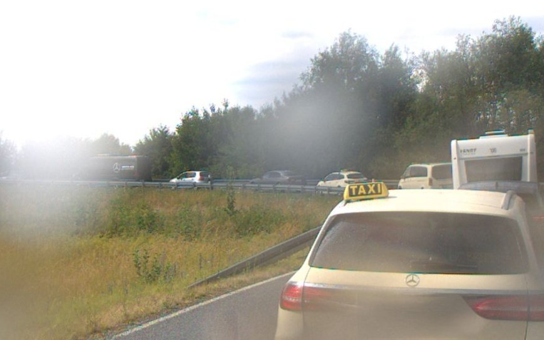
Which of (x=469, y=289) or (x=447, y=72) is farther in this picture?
(x=447, y=72)

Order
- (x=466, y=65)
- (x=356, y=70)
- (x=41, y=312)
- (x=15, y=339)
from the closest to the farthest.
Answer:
1. (x=15, y=339)
2. (x=41, y=312)
3. (x=466, y=65)
4. (x=356, y=70)

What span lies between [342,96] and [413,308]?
70997 mm

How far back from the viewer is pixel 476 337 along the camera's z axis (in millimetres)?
5529

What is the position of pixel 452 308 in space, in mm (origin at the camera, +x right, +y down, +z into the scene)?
(967, 709, 5442)

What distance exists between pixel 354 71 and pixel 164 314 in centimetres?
6657

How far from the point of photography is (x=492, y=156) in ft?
91.8

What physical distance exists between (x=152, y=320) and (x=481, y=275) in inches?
253

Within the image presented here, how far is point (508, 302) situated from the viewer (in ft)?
18.1

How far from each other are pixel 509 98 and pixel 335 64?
1515 cm

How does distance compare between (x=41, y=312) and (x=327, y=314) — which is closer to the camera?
(x=327, y=314)

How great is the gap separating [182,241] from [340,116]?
5161 centimetres

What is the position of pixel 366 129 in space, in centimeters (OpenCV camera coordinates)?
(688, -278, 7414)

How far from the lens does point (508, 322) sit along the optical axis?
5525mm

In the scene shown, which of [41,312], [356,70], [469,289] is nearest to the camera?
[469,289]

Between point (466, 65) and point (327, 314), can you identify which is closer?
point (327, 314)

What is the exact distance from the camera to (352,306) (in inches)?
226

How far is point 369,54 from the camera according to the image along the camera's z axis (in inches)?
3074

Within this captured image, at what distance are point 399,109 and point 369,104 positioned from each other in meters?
2.31

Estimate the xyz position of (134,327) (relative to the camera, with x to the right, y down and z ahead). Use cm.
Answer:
(-149, 163, 1088)

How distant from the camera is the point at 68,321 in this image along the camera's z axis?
11.7m

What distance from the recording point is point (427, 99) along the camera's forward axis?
73.5m

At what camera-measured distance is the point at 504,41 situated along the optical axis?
233ft
